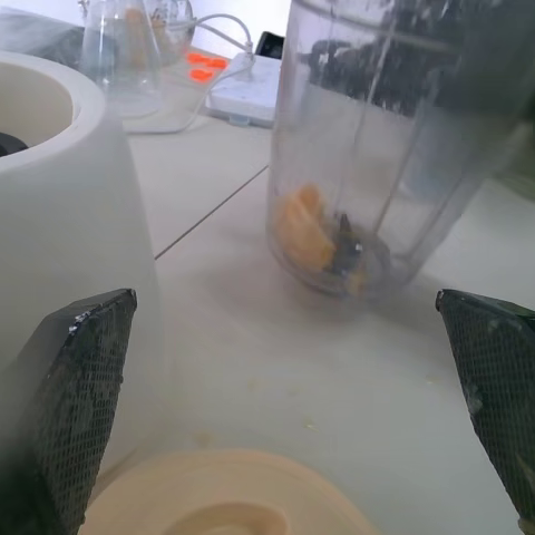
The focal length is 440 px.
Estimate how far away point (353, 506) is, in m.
0.181
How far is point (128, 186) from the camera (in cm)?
15.6
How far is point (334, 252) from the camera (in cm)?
24.6
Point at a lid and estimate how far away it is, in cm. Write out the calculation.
Pixel: (233, 490)
Opposite edges: (103, 492), (341, 492)
Span in pixels = 341 - 103 = 238 px
True span ~ 9.8 cm
Depth = focal length * true span / span in pixels = 440 * 9.8 / 238 = 18.1 cm
